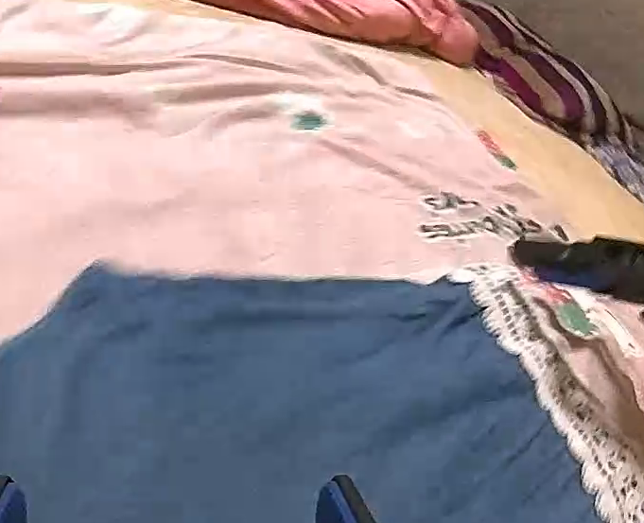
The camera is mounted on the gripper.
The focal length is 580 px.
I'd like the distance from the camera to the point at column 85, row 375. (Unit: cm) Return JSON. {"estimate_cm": 19.7}
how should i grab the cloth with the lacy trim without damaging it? pinch the plain fabric gently and avoid tugging on the lace, since it could snag or tear.
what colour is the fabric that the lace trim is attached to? dark blue
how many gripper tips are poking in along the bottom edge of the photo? there are two gripper tips at the bottom edge.
